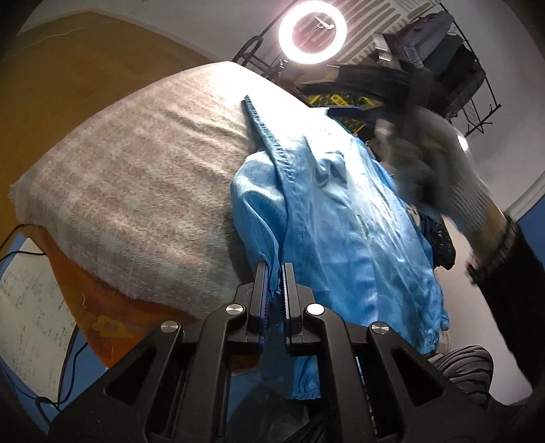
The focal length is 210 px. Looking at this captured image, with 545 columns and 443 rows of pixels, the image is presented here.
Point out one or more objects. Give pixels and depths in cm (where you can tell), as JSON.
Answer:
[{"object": "rack", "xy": [495, 107]}, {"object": "bright ring light", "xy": [313, 31]}, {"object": "grey-white checked blanket", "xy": [136, 191], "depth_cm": 14.6}, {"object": "large light-blue garment", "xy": [340, 217], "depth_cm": 27.8}]

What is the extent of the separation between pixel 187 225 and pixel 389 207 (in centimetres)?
53.7

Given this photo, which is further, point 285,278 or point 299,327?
point 285,278

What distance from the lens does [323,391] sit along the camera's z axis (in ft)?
0.146

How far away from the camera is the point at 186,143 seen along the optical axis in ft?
0.685

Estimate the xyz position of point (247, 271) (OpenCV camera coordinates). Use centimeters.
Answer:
(-2.2, 4.8, 17.4)

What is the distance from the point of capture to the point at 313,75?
104.6 cm

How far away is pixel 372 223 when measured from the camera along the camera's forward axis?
1.191 feet

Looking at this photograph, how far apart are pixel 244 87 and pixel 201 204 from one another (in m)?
0.366

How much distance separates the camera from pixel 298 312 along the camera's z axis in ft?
0.265

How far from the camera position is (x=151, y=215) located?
0.145m

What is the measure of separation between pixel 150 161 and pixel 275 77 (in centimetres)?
69.4

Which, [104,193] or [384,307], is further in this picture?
[384,307]

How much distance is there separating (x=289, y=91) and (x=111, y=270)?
118.7 centimetres

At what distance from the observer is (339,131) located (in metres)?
0.578

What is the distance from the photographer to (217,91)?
32.1 cm

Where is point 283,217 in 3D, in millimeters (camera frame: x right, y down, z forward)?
(9, 2, 180)

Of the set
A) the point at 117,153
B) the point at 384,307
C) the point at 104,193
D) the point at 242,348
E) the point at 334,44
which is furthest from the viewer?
the point at 334,44
